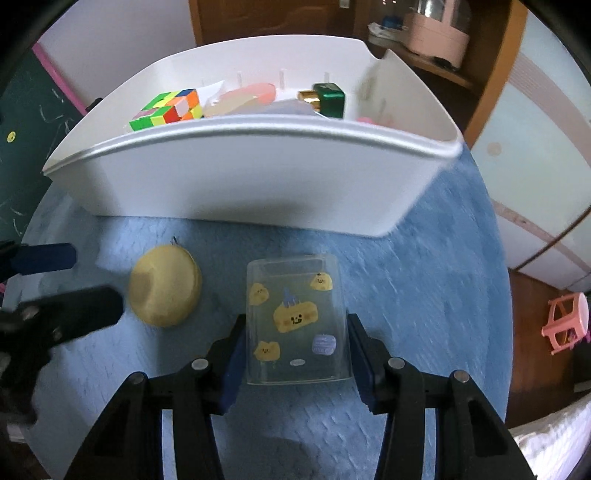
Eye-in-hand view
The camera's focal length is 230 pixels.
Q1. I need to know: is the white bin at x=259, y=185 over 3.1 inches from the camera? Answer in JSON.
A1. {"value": true}

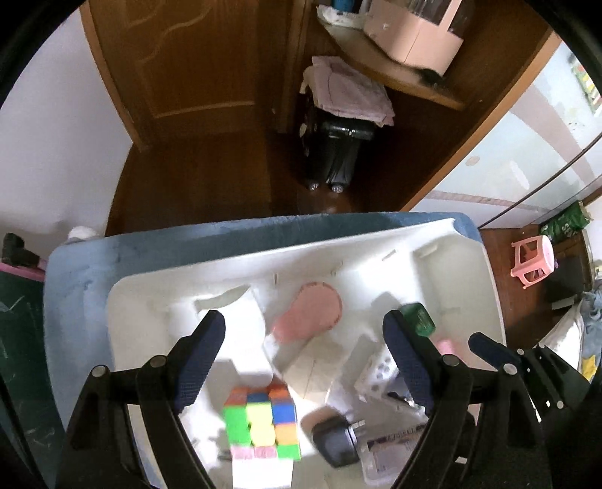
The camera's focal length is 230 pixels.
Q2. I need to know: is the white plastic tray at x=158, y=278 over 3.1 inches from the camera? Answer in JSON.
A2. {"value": true}

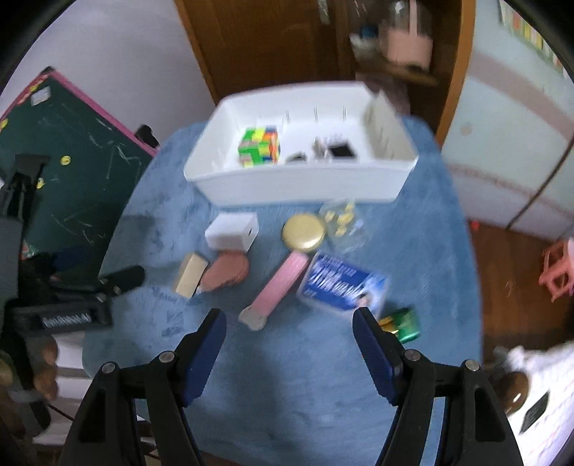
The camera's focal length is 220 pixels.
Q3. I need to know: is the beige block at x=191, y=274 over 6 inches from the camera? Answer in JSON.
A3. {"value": true}

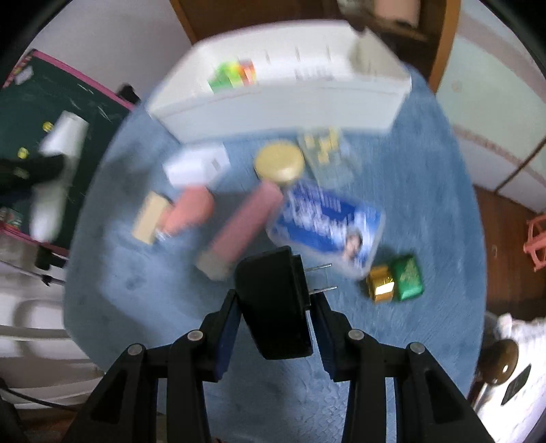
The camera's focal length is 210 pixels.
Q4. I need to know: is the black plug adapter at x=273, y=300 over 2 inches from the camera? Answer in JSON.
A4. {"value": true}

